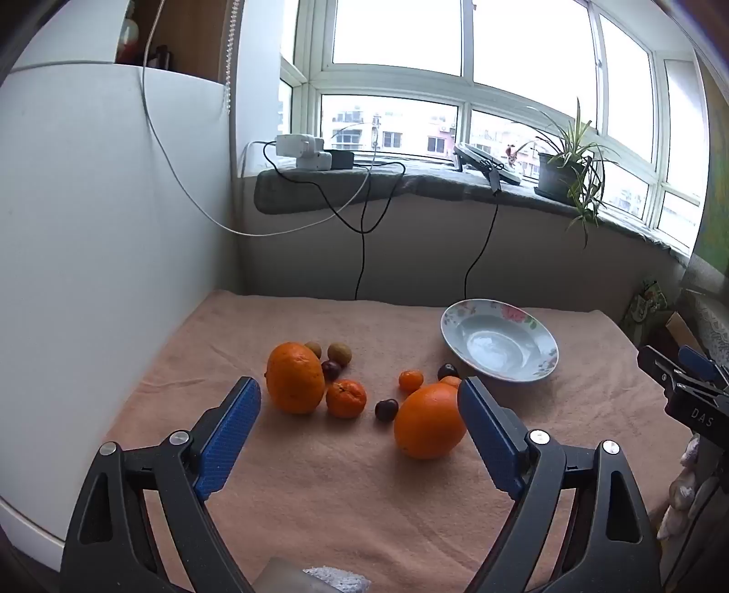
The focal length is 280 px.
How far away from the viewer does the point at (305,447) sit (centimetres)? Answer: about 23.5 centimetres
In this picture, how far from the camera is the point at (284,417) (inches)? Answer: about 10.4 inches
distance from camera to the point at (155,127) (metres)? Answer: about 0.232 metres
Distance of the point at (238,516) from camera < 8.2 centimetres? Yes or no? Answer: no
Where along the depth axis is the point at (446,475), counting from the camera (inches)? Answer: about 8.3 inches
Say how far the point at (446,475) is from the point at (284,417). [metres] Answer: about 0.170 metres
